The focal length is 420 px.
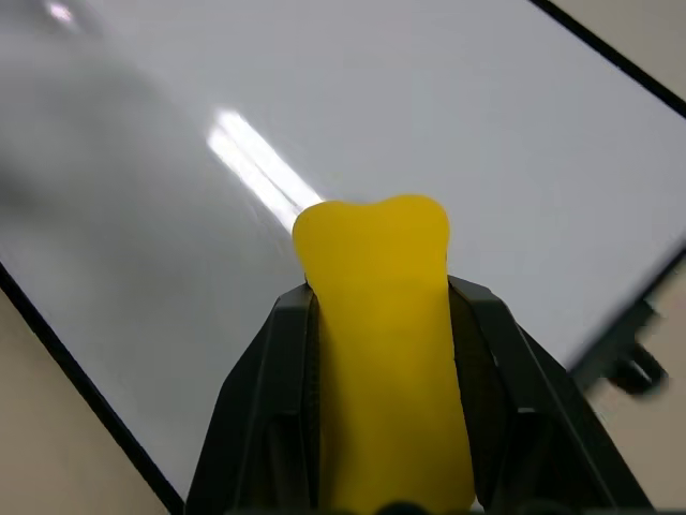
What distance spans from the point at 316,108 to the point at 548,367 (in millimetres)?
117

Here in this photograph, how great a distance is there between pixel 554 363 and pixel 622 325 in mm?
78

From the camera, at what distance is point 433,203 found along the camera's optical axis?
0.332 ft

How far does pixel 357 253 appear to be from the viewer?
0.096m

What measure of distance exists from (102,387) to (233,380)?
2.78 inches

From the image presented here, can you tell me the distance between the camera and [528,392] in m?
0.063

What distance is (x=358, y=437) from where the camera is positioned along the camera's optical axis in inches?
3.22

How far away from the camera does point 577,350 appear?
125 millimetres

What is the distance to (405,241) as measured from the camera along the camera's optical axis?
9.8 centimetres

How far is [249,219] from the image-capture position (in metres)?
0.141

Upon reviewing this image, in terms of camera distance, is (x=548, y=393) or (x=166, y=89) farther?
(x=166, y=89)

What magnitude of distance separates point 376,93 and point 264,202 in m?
0.057

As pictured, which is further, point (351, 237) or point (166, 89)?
point (166, 89)

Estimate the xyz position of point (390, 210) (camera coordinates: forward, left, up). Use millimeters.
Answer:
(100, -13, 11)

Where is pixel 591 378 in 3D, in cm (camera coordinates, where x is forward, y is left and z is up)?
(12.4, -7.5, -3.6)

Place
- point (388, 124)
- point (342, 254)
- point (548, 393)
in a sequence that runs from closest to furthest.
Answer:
1. point (548, 393)
2. point (342, 254)
3. point (388, 124)

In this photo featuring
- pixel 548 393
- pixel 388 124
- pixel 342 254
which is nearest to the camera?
pixel 548 393

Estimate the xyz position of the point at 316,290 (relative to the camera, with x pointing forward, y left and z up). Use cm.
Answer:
(9.3, 0.5, -0.7)

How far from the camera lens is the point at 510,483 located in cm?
6.7

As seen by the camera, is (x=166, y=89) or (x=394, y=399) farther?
(x=166, y=89)

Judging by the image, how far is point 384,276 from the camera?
0.094m

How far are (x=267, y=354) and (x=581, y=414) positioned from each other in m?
0.049
